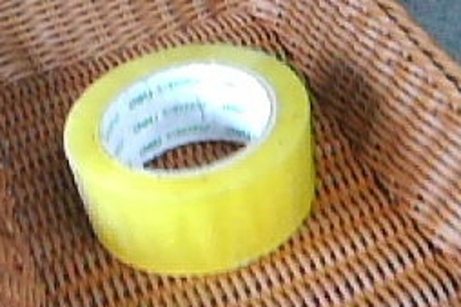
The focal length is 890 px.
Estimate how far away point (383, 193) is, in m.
0.420
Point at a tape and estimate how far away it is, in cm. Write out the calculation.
Location: (213, 217)
Edge pixels: (71, 168), (310, 152)
Apparent span = sqrt((310 - 71)**2 + (168 - 152)**2) = 240 px
True span ~ 10.4 cm
Depth = focal length * true span / apparent span = 890 * 10.4 / 240 = 38.6 cm
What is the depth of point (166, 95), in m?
0.434
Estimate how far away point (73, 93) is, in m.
0.499
